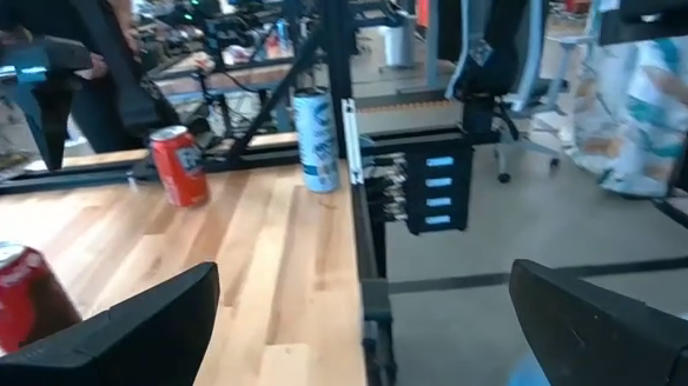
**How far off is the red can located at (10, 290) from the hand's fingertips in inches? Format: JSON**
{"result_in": 14.0}

